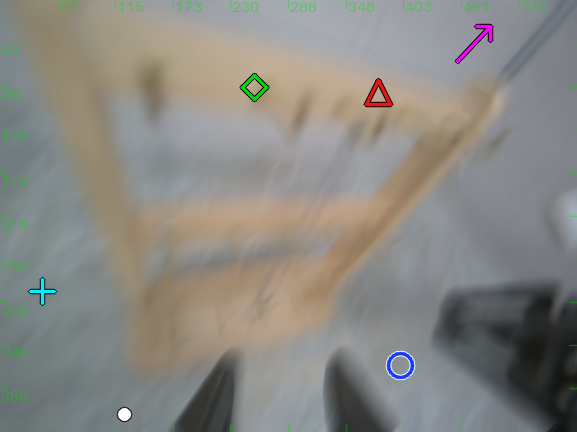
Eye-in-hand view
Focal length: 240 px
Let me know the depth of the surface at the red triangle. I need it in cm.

12.3

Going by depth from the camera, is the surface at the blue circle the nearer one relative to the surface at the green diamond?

No

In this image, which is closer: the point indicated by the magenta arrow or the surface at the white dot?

surface at the white dot

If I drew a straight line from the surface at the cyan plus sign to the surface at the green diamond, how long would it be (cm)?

30.9

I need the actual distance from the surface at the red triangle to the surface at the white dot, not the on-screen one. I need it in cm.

30.7

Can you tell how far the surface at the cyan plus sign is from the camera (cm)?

24.4

